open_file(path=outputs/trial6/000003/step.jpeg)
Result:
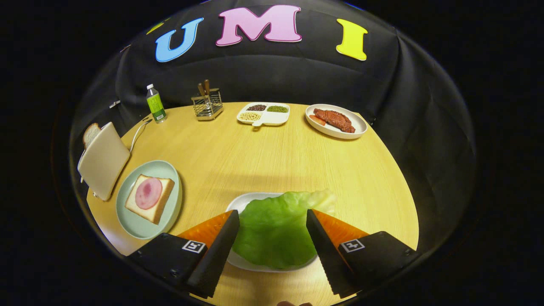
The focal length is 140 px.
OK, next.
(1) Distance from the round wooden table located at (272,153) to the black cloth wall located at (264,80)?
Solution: About 44.3 cm, straight-line.
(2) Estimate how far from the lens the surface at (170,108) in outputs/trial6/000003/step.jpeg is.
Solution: Maybe 60.9 cm.
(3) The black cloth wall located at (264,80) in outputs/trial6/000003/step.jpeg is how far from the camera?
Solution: That's 53.0 cm.
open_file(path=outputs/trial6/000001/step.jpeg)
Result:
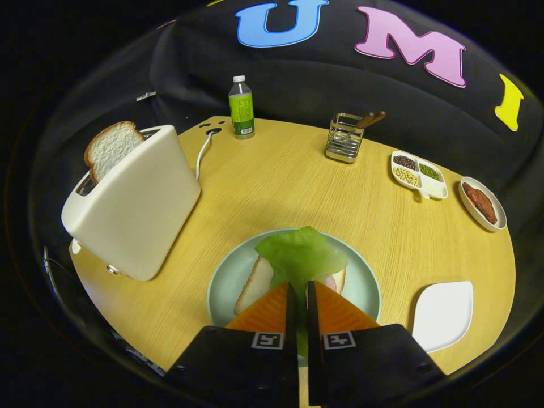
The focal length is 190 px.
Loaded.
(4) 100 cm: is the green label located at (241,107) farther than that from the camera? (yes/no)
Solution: no
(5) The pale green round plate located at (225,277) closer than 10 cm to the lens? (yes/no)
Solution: no
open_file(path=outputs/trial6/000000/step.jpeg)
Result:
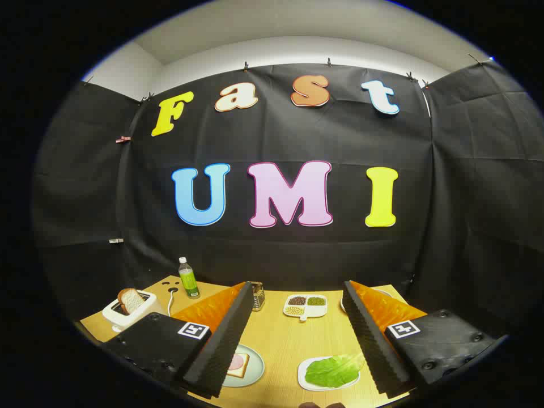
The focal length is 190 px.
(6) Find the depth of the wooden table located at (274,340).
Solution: Around 41.4 cm.
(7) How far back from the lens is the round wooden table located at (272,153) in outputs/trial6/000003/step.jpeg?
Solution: The round wooden table located at (272,153) in outputs/trial6/000003/step.jpeg sits about 31.2 cm away.
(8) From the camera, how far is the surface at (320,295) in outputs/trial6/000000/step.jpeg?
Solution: It's roughly 65.2 cm from the lens.
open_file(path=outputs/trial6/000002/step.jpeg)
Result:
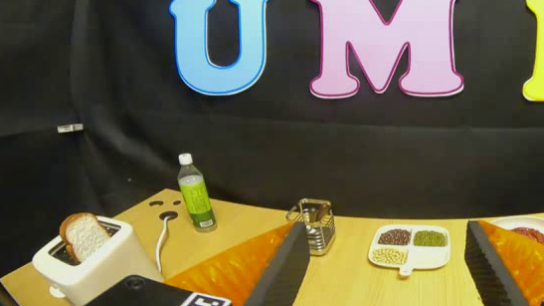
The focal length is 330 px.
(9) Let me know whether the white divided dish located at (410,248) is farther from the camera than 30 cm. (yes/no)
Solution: yes
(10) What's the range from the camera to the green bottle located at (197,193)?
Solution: Roughly 77.3 cm from the viewpoint.
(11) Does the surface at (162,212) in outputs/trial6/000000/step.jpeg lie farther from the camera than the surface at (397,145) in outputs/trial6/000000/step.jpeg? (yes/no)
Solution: yes
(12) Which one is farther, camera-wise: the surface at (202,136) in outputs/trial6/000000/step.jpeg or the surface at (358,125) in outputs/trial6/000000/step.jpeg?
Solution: Looks like the surface at (202,136) in outputs/trial6/000000/step.jpeg.
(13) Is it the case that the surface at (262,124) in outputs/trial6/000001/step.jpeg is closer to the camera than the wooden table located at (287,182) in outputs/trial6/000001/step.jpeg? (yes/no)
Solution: no
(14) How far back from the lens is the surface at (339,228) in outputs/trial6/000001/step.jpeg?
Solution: Its depth is about 28.0 cm.
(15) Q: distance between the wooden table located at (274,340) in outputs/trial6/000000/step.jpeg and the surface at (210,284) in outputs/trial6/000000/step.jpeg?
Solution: Estimated: 53.4 cm.
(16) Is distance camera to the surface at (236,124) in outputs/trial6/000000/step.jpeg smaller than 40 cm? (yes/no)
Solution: no
